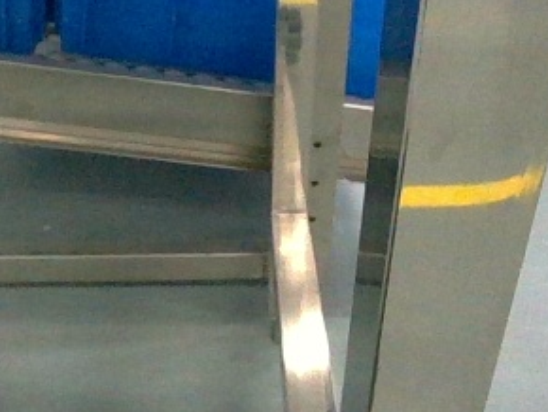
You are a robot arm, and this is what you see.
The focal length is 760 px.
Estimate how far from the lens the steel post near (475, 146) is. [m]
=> About 0.188 metres
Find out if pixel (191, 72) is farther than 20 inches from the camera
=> Yes
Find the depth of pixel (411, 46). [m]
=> About 0.179 metres
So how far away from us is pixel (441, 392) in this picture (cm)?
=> About 24.4 centimetres
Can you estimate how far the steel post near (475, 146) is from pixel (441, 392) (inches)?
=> About 3.6 inches
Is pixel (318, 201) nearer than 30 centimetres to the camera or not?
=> No
